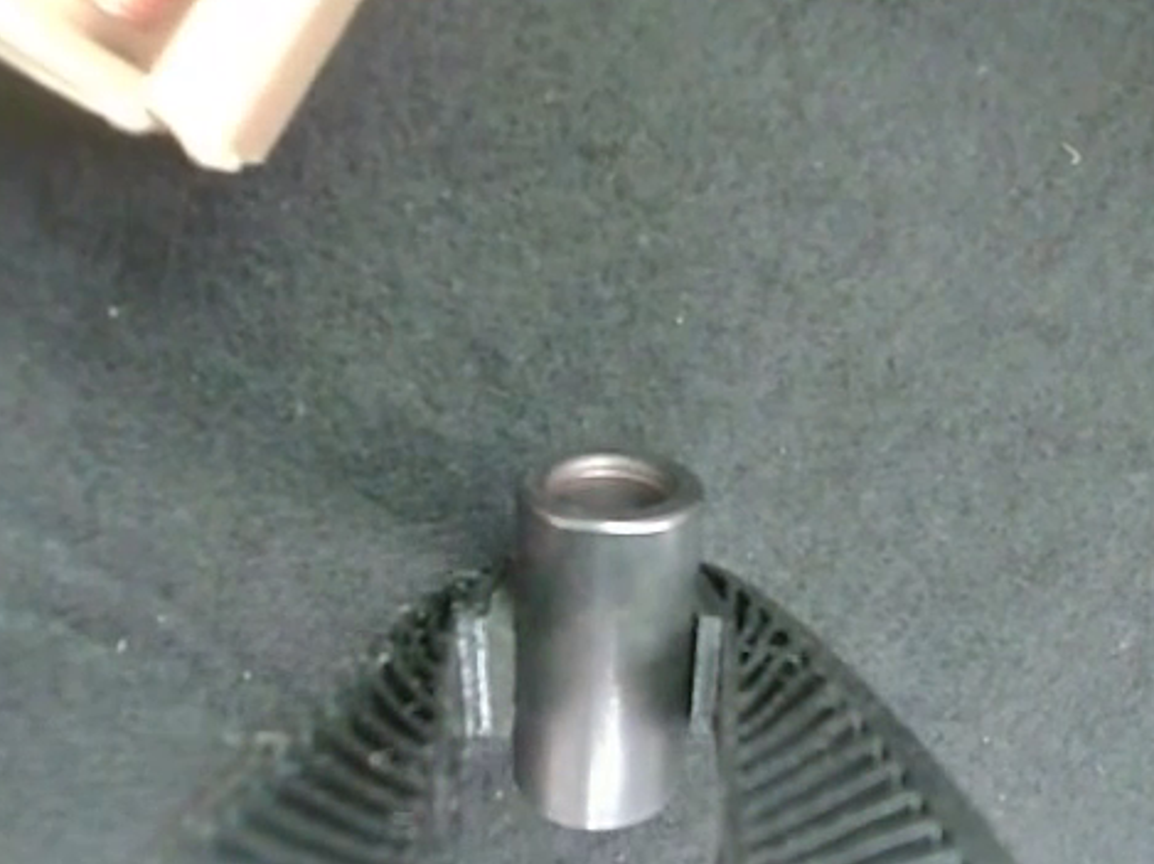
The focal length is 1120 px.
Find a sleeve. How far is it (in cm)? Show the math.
Pixel: (608, 658)
Endpoints: (587, 828), (614, 454)
Apparent size = sqrt((614 - 587)**2 + (828 - 454)**2) = 375 px
True size ~ 4.1 cm
Depth = focal length * true size / apparent size = 1120 * 4.1 / 375 = 12.2 cm
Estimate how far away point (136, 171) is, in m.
0.128
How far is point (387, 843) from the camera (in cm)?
8.8
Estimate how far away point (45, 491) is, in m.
0.131
